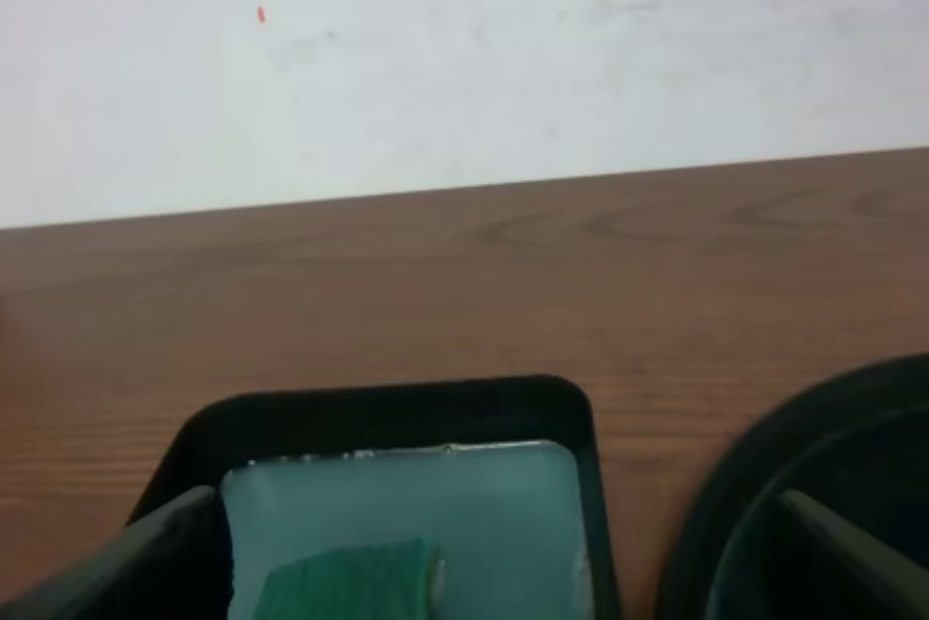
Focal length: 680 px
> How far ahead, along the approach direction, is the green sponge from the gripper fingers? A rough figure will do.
92mm.
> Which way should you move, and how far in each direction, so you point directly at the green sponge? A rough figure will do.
54mm left and 133mm down.
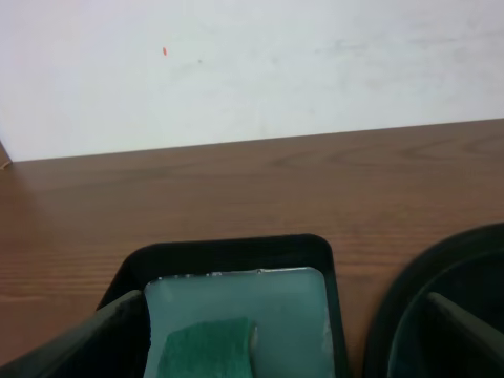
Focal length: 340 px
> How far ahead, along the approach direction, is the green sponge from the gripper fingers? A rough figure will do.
95mm.
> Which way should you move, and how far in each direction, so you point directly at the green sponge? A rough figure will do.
52mm left and 133mm down.
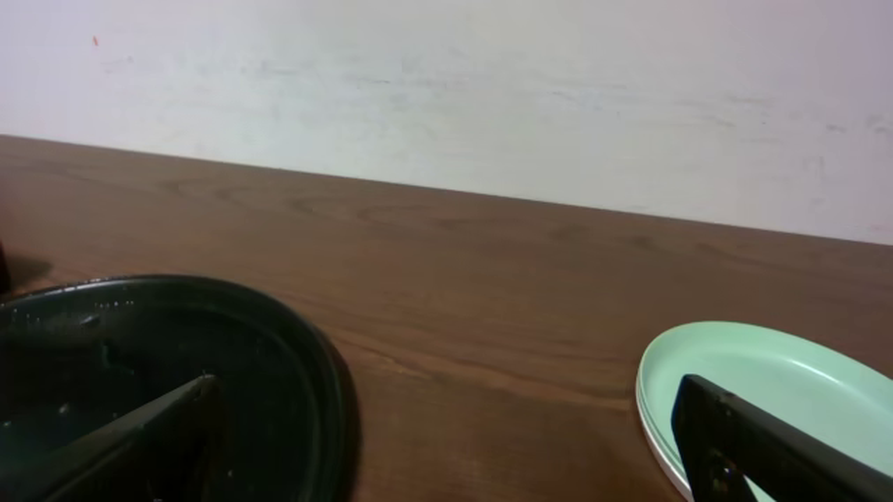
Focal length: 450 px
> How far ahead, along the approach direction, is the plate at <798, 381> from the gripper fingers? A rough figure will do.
185mm.
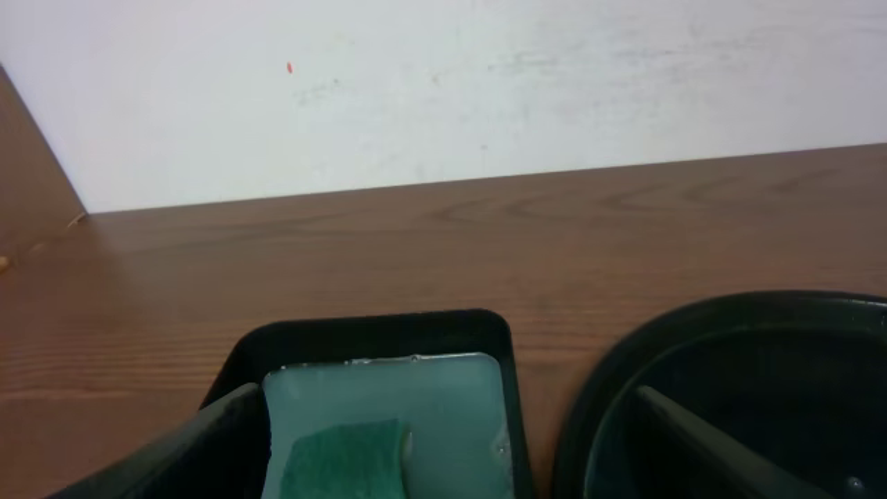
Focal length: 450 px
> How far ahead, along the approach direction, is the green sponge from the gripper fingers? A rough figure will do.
92mm.
